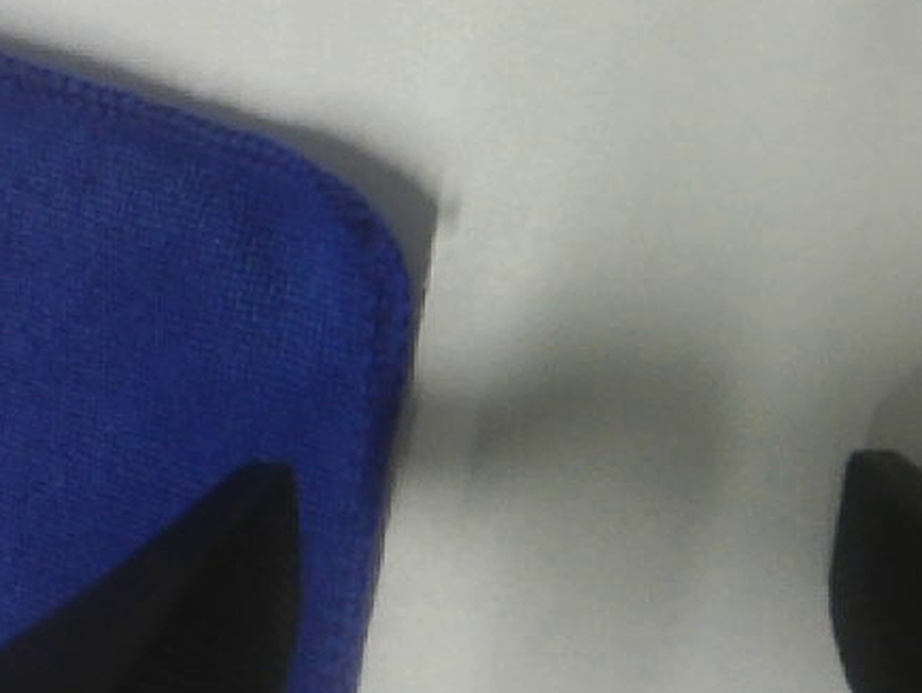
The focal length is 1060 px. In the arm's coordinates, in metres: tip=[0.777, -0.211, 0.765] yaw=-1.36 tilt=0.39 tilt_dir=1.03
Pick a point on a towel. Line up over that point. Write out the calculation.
Towel: pixel (94, 381)
Spot straight below the gripper: (591, 496)
Gap right in the picture ~ -0.069 m
Gap up in the picture ~ 0.011 m
Picture right, in the arm's axes = (cos(yaw), sin(yaw)) = (cos(-1.36), sin(-1.36)) = (0.209, -0.978)
Picture up, in the arm's axes = (-sin(yaw), cos(yaw)) = (0.978, 0.209)
Move = gap right * picture right + gap up * picture up = -0.069 * (0.209, -0.978) + 0.011 * (0.978, 0.209) = (-0.004, 0.070) m
Target = tip + move = (0.777, -0.211) + (-0.004, 0.070) = (0.773, -0.141) m
Distance to move = sqrt((-0.004)**2 + 0.070**2) = 0.070 m
Already lined up (within 0.02 m)? 0.070 >= 0.02, so no
